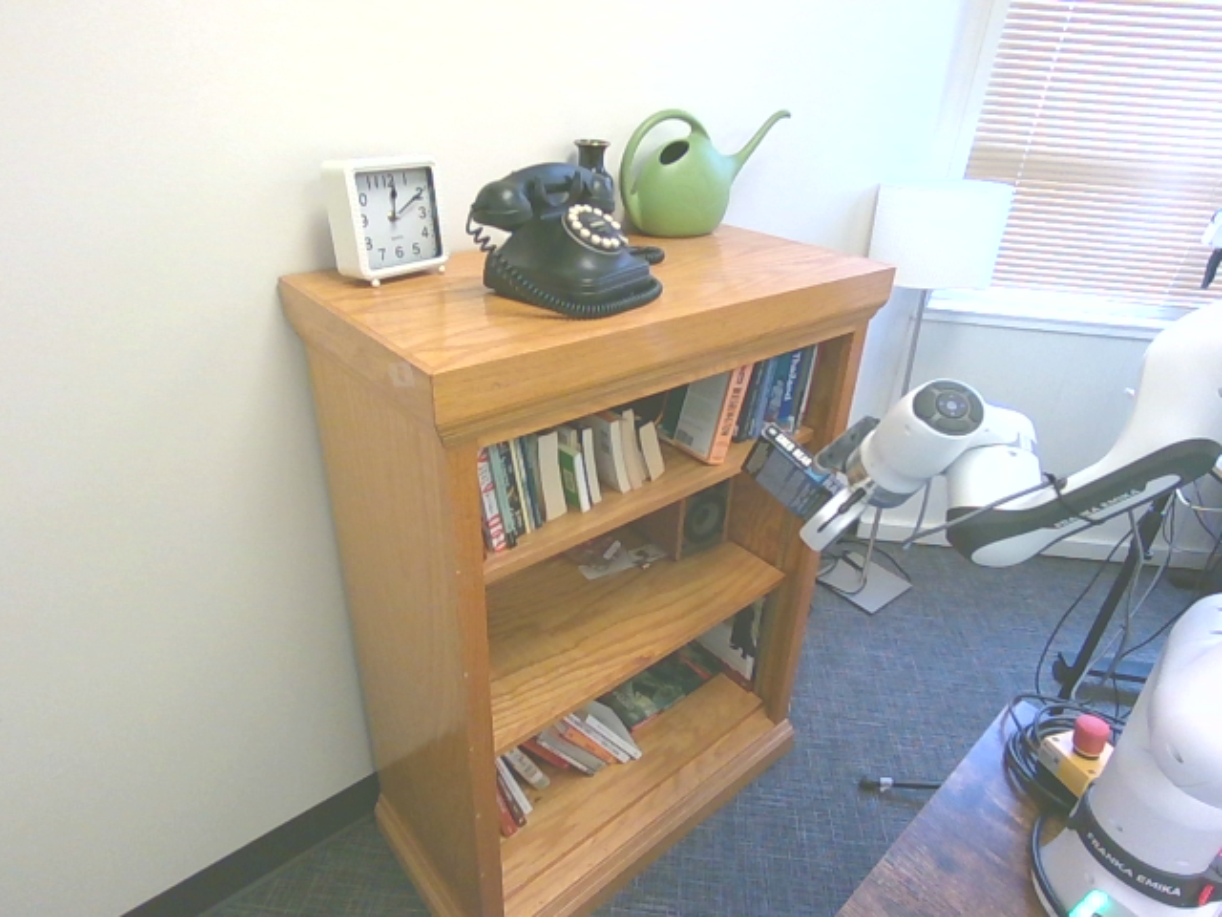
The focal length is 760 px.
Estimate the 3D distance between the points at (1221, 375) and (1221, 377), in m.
0.002
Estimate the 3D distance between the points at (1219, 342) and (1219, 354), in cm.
0.9
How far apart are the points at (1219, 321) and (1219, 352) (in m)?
0.027
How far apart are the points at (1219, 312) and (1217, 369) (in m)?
0.050
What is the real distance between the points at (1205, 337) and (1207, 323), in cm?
1.3
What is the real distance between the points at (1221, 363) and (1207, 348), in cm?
1.6
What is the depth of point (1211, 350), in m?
0.608
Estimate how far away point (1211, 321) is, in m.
0.616
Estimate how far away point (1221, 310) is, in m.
0.616
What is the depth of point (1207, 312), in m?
0.629
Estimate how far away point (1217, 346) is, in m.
0.605
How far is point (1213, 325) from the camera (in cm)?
61.3
